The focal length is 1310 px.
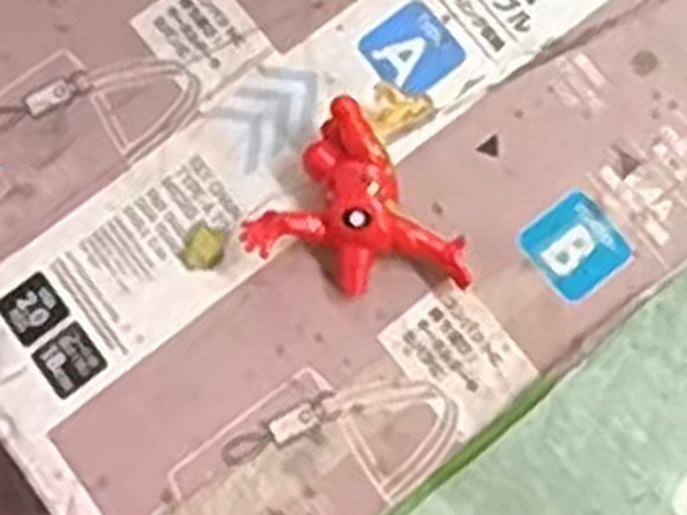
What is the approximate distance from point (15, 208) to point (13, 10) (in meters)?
0.049

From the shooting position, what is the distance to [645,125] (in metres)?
0.307

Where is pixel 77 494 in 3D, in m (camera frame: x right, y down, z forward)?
(-0.058, 0.051, 0.291)

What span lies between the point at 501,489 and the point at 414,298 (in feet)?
0.149

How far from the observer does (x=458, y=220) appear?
0.301m

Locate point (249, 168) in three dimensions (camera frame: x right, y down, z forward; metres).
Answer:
(-0.022, -0.021, 0.304)

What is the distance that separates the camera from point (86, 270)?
0.985 feet

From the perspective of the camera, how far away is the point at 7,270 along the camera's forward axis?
300 millimetres

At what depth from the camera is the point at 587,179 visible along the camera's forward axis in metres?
0.304

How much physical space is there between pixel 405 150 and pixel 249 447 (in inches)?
2.99

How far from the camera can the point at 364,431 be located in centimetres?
29.3

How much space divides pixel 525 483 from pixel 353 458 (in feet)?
0.124

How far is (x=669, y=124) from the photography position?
30.7 cm

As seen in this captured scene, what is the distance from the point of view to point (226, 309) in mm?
299

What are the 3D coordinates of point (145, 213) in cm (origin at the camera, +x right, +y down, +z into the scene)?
(-4.6, -1.0, 30.3)

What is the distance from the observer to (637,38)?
0.310 m
